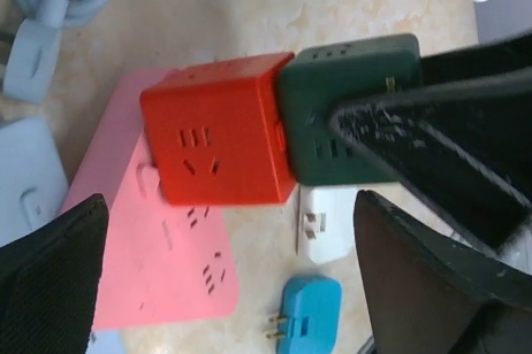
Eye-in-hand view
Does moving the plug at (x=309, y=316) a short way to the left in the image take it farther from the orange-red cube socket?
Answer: no
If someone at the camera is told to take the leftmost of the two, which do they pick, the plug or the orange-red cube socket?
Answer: the orange-red cube socket
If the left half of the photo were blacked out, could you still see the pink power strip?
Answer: no
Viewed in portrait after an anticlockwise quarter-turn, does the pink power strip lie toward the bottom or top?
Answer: bottom
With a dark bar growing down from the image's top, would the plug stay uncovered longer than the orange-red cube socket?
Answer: yes
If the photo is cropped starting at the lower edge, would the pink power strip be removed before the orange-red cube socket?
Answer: yes
